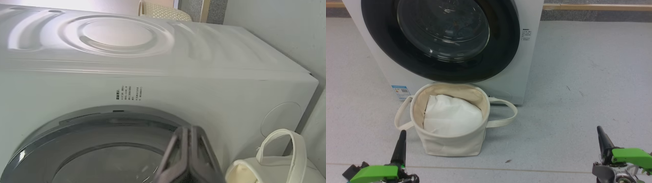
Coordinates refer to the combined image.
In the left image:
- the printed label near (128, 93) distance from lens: 462 mm
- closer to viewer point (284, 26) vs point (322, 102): point (322, 102)
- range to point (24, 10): 646 mm
